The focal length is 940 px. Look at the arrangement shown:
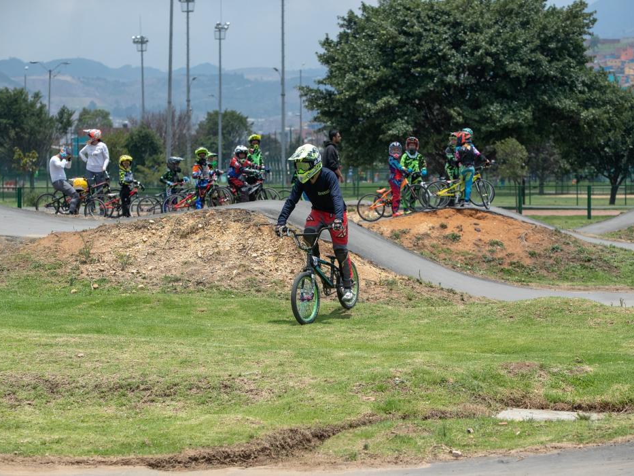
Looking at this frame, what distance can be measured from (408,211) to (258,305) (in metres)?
10.7

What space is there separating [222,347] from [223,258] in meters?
6.09

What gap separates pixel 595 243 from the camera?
23743 millimetres

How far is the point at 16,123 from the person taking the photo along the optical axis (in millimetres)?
78833

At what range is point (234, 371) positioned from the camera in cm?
868

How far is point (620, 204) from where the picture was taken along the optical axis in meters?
57.2

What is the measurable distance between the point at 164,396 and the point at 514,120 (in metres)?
35.4

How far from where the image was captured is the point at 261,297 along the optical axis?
14550 mm

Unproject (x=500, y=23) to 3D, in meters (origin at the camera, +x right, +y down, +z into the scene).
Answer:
(8.66, -10.12, 44.28)

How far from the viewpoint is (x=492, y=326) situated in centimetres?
1199

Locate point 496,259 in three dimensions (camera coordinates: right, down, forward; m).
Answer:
(3.87, 0.46, 20.21)

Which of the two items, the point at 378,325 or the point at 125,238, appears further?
the point at 125,238

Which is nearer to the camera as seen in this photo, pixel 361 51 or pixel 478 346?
pixel 478 346

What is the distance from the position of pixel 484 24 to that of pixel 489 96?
348 cm

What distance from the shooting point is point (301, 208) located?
60.9ft

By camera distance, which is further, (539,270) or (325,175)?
(539,270)

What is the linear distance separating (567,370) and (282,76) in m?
70.8

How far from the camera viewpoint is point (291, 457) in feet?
23.2

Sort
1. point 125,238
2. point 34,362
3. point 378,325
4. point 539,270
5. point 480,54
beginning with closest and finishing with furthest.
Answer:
1. point 34,362
2. point 378,325
3. point 125,238
4. point 539,270
5. point 480,54

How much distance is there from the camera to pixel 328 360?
9.40 m

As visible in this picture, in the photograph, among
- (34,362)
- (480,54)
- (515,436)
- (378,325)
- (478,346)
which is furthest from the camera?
(480,54)

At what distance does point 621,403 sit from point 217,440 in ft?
11.8

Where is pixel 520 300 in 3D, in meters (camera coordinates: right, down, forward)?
(2.93, 0.90, 13.47)
